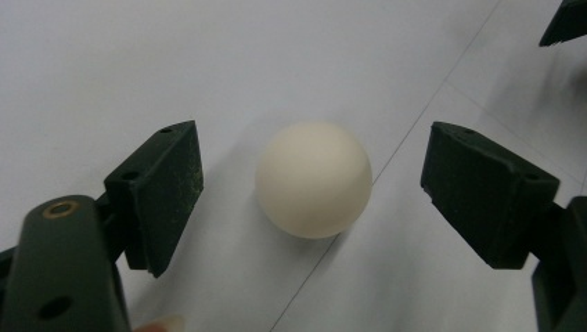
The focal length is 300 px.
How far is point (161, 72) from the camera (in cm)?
13.1
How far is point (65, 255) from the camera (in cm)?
5.4
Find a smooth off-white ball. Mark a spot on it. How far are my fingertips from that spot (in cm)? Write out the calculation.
Where the fingertips would meet: pixel (306, 153), depth ≈ 10.8 cm
Smooth off-white ball: pixel (312, 176), depth ≈ 8.7 cm
Forward = object depth − fingertip depth = 8.7 − 10.8 = -2.1 cm
Right of the fingertips ≈ 0.1 cm
Down from the fingertips ≈ 0.8 cm
Straight-line distance = √(forward² + right² + down²) = √((-2.1)² + 0.1² + 0.8²) = 2.2 cm
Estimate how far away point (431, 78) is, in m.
0.169
